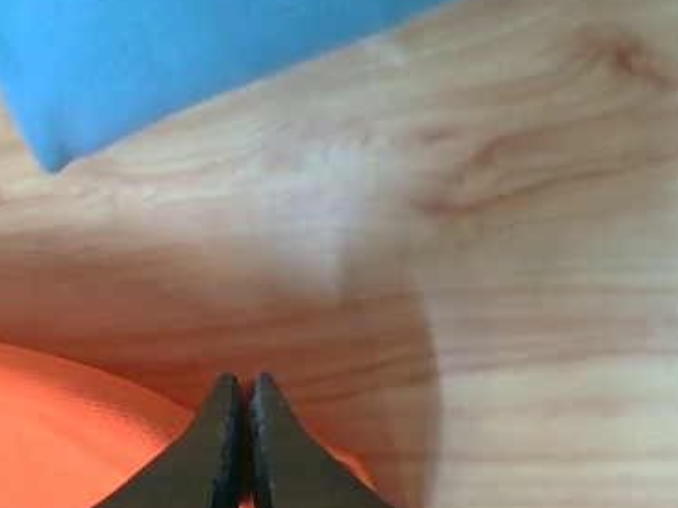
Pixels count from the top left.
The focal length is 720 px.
<question>Pixel (x=502, y=273) is how far from pixel (x=373, y=4) in cm? No need to be exact. Answer in JSON.</question>
<answer>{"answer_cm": 6}</answer>
<question>Pixel (x=97, y=362) or pixel (x=502, y=273), which one's closer? Answer in JSON.</question>
<answer>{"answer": "pixel (x=502, y=273)"}</answer>
<question>If I drew a straight line from pixel (x=571, y=368) to pixel (x=330, y=69), how long would it be in cm? No need to be exact. Answer in JSON.</question>
<answer>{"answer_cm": 8}</answer>
<question>Give the depth of pixel (x=330, y=69) relative to the camera. Use cm. No need to be exact. Answer in JSON.</question>
<answer>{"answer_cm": 15}</answer>
<question>What's the camera's distance to pixel (x=473, y=0) in cm? No need to be exact. Answer in JSON.</question>
<answer>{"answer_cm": 14}</answer>
<question>Estimate the distance between the camera and pixel (x=571, y=368). Use cm. No need to be exact. Answer in JSON.</question>
<answer>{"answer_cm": 16}</answer>
<question>What's the range from the camera to pixel (x=373, y=4) in cm? No need to be exact. Answer in JSON.</question>
<answer>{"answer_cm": 13}</answer>
<question>Estimate how far pixel (x=97, y=362) lies from pixel (x=593, y=191) in the physical scene. Use cm. No need to be exact. Answer in JSON.</question>
<answer>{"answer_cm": 14}</answer>
